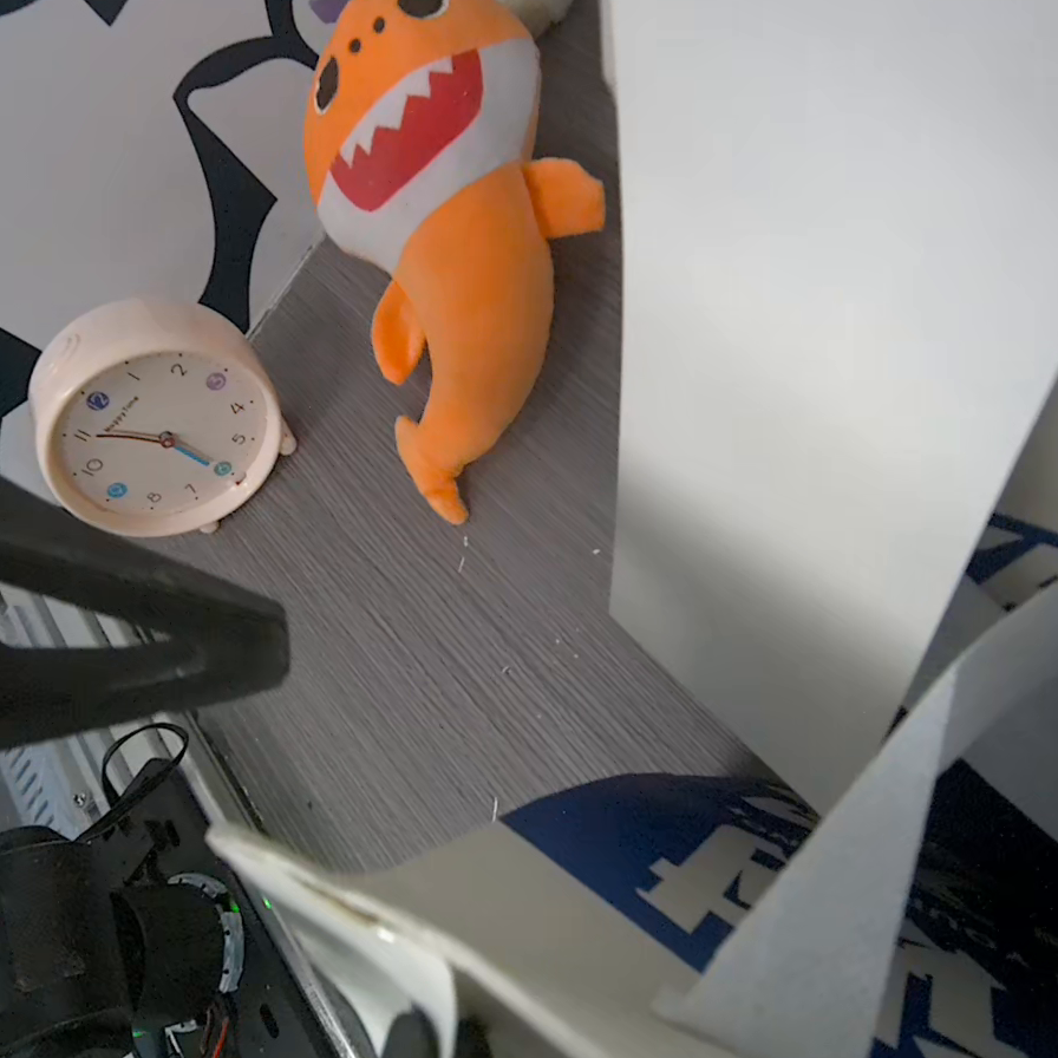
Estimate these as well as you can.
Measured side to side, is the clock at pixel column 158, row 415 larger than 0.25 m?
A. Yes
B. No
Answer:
B.
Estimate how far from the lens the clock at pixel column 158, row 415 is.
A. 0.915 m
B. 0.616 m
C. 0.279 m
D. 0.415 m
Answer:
D.
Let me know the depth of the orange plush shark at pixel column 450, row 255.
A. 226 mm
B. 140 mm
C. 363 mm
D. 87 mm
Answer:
C.
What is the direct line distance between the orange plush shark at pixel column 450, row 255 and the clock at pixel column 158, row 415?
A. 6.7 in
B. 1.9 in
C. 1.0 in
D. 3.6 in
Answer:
A.
